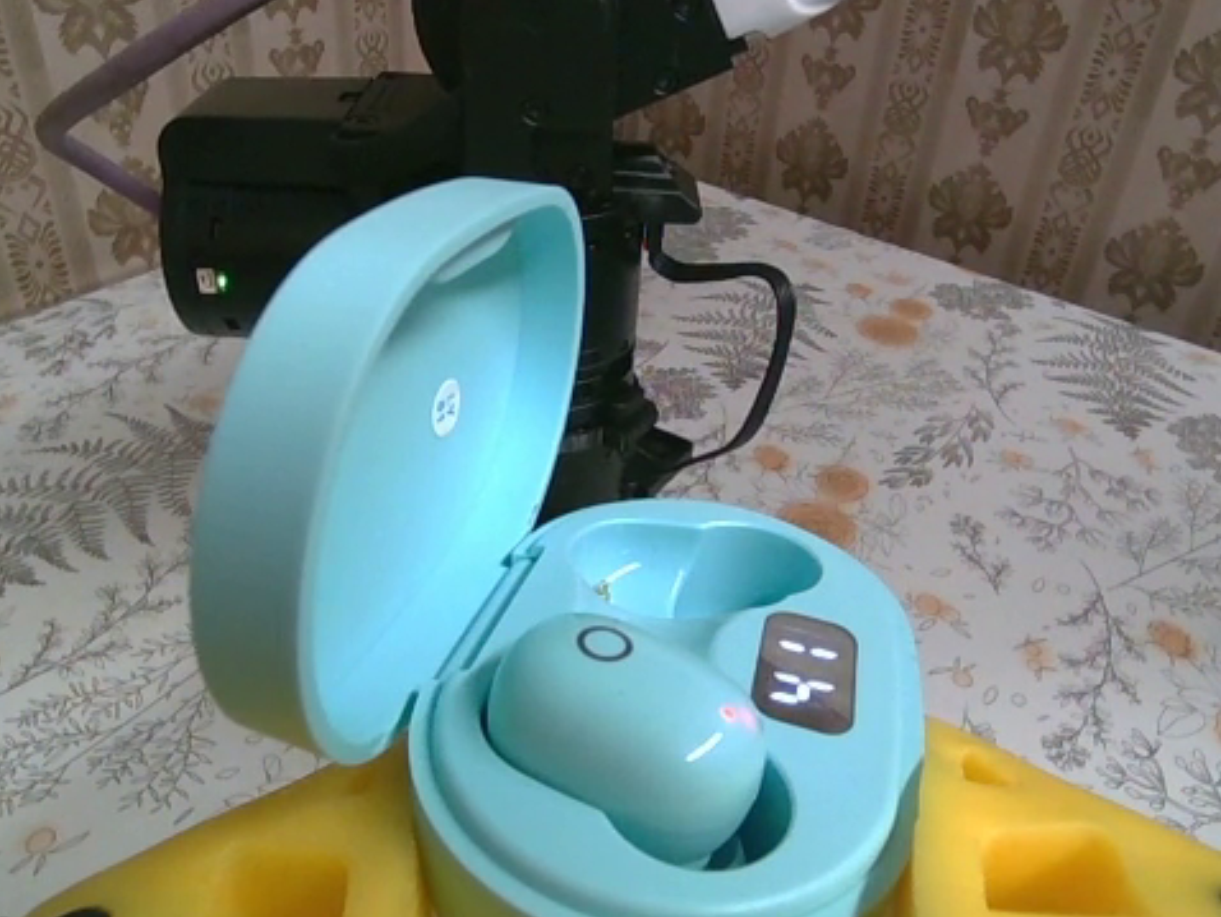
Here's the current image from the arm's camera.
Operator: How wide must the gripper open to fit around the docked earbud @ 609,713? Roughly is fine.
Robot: 13 millimetres
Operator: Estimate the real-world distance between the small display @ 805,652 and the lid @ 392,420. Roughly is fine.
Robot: 41 millimetres
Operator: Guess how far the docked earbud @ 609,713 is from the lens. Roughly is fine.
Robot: 69 millimetres
